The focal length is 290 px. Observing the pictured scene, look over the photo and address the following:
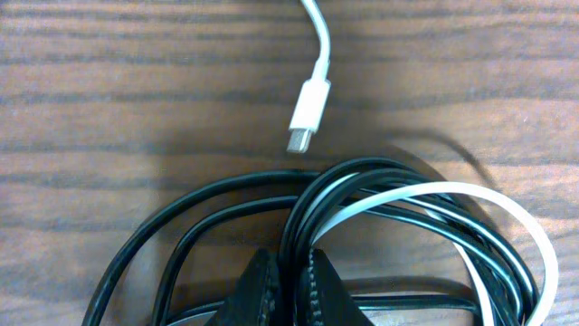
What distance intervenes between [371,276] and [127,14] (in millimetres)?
119

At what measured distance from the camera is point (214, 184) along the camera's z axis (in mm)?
95

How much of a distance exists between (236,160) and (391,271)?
6.7cm

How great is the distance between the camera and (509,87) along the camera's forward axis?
108 mm

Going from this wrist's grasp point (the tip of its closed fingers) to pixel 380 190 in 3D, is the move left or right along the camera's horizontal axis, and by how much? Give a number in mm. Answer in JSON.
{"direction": "right", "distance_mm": 30}

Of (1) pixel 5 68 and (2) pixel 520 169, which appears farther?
(2) pixel 520 169

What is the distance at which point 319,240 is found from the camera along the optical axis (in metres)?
0.101

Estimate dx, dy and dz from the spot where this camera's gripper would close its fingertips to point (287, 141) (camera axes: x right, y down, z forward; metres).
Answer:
(-0.001, -0.041, 0.003)

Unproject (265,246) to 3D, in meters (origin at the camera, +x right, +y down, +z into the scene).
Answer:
(-0.009, 0.028, 0.098)

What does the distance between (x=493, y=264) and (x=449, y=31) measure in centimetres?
8.3

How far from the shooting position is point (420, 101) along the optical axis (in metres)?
0.104

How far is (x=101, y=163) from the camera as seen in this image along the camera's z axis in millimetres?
92

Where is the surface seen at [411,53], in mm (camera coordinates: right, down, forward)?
(42, -39, 103)

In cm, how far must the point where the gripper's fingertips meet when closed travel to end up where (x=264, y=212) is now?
1.9

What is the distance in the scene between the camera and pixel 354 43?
3.97 inches

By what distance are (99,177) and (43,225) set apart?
0.022 m

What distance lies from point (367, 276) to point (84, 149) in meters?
0.102

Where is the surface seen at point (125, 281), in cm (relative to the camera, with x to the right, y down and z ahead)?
(-5.3, 3.7, 9.2)

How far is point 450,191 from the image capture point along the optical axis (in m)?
0.100

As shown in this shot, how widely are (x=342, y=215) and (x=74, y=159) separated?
0.282 feet

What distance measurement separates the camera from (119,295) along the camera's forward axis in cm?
9.2

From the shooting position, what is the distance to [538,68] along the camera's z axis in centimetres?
10.9
